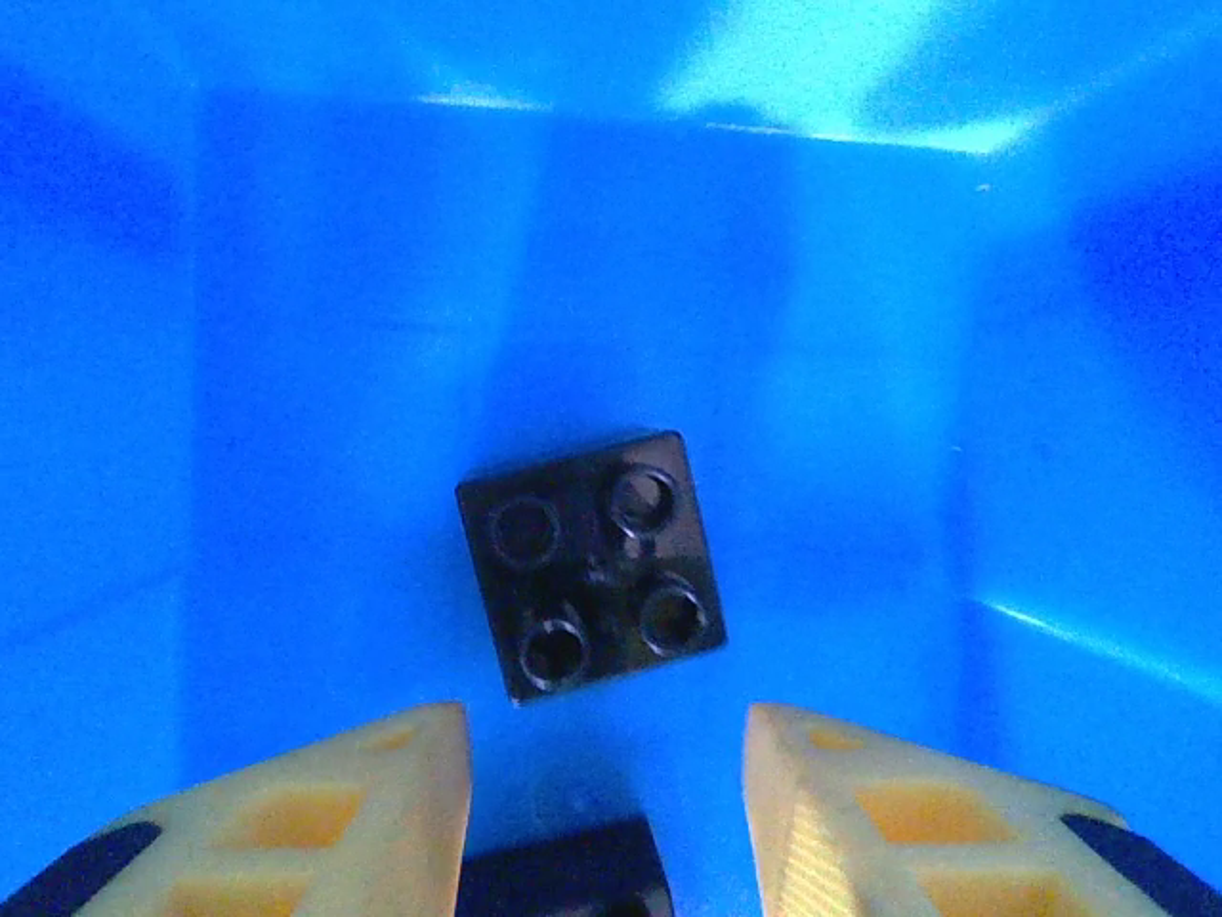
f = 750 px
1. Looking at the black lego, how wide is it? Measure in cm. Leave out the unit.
3.1
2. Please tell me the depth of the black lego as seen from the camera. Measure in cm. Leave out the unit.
9.9
